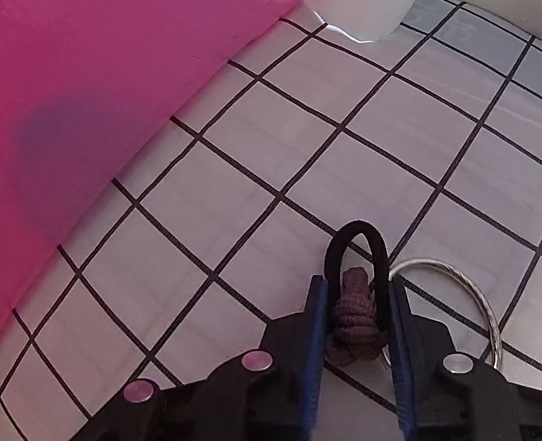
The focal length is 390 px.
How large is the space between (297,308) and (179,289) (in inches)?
1.72

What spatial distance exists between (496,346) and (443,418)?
0.210 ft

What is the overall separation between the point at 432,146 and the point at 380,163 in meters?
0.02

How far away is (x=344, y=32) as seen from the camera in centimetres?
17.6

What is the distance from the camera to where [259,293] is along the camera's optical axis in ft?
0.44

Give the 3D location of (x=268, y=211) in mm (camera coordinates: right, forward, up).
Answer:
(-1, 144, 3)

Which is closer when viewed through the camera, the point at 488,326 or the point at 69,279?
the point at 488,326

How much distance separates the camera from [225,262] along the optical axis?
0.457 feet

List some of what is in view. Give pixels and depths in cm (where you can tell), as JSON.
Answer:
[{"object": "silver bangle", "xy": [474, 294]}, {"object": "brown knot", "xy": [355, 320], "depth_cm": 10.8}, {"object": "checked cloth", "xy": [420, 149], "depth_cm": 14.5}, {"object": "pink plastic box wall", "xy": [42, 54], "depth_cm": 8.8}]

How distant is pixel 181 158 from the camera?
0.524 feet

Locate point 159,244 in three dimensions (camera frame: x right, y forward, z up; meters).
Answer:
(-0.043, 0.146, -0.010)

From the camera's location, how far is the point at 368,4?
0.518 ft

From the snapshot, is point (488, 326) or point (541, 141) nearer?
point (488, 326)

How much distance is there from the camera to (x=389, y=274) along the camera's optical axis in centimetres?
11.7

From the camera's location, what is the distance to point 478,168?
13.7 cm

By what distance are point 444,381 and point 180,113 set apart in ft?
0.49

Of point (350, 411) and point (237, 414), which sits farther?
point (350, 411)

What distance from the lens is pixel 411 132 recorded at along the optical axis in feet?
0.49
